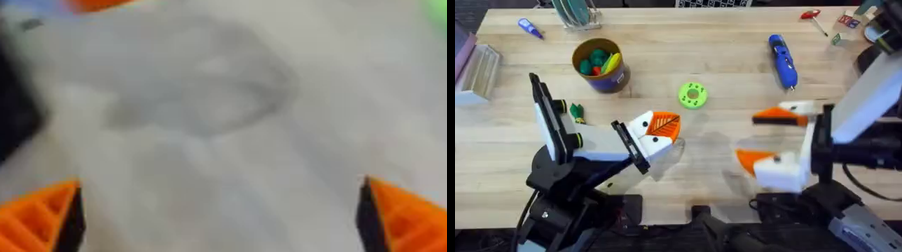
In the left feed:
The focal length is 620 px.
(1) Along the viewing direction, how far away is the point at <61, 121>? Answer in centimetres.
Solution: Estimated at 47.6 centimetres.
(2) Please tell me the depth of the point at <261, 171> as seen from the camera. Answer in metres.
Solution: Close to 0.411 metres.
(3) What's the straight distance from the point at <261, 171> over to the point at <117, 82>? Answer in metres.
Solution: Around 0.137 metres, point to point.
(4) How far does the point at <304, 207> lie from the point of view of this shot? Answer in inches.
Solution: Close to 15.5 inches.
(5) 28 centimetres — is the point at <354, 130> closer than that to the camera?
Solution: No
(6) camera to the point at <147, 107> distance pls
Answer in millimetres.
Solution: Its depth is about 455 millimetres.
